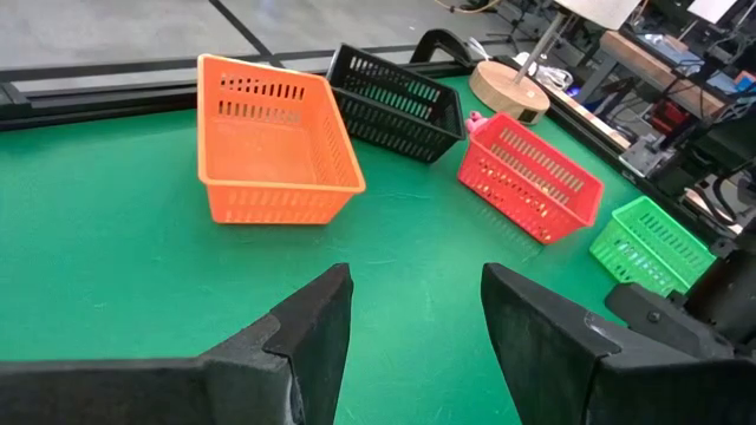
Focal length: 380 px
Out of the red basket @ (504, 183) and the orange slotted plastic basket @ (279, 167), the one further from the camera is the red basket.
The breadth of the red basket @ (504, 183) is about 15.1 centimeters.
